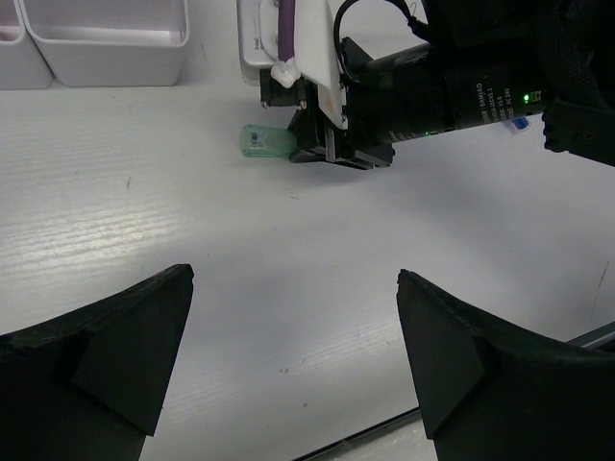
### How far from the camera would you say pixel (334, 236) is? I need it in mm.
About 372 millimeters.

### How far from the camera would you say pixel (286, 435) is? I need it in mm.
About 346 millimeters.

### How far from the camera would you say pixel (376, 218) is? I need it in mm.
About 391 millimeters.

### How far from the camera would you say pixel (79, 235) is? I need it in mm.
About 290 millimeters.

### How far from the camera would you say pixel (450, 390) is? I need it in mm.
About 93 millimeters.

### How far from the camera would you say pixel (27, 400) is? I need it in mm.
About 64 millimeters.

